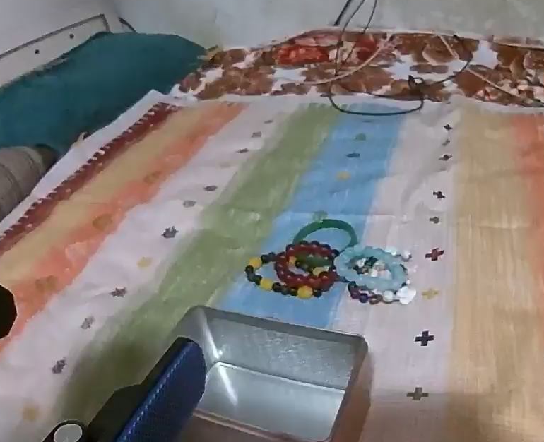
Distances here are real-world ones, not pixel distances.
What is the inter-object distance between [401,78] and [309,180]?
1.480 ft

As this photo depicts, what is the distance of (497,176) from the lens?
0.532 metres

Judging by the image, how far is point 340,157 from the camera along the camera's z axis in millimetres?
650

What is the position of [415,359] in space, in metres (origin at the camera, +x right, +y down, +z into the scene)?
(0.113, 0.113, 0.328)

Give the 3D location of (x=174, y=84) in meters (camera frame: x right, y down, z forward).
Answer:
(-0.271, -0.352, 1.094)

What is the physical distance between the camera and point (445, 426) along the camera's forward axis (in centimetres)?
26.7

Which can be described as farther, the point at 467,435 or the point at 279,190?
the point at 279,190

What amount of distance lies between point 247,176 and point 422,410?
17.46 inches

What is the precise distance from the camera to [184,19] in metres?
1.244

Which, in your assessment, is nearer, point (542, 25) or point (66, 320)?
point (66, 320)

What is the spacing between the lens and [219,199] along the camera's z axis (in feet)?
1.990

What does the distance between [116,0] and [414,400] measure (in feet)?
4.883

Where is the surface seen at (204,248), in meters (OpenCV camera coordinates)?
(-0.081, 0.032, 0.515)

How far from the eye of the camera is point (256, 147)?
28.69 inches

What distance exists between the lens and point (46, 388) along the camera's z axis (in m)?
0.357

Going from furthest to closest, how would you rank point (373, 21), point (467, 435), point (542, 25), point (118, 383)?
1. point (373, 21)
2. point (542, 25)
3. point (118, 383)
4. point (467, 435)

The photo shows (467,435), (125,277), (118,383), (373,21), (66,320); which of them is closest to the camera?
(467,435)

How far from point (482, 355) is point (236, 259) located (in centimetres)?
28.1

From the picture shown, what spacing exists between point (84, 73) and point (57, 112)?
15.9 cm

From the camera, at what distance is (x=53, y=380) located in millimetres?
366

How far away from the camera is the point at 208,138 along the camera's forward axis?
31.57 inches

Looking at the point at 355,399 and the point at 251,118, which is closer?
the point at 355,399

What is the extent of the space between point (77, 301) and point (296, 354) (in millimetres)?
286
